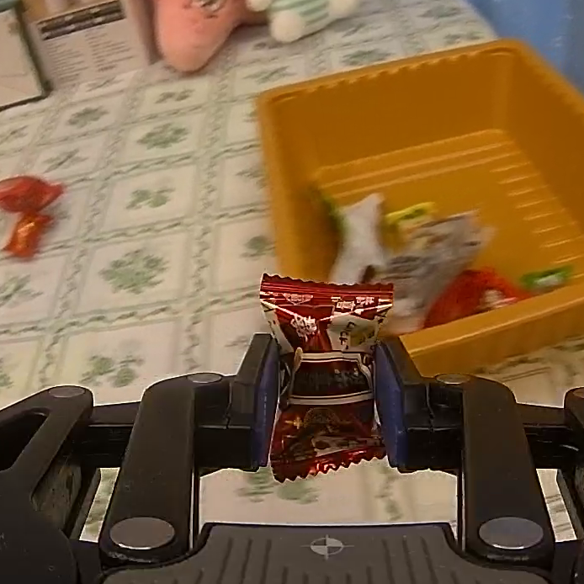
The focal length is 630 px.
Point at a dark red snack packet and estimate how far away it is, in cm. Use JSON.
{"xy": [325, 326], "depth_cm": 13.9}
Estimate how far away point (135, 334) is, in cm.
38.4
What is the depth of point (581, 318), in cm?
29.7
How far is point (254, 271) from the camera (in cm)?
41.3
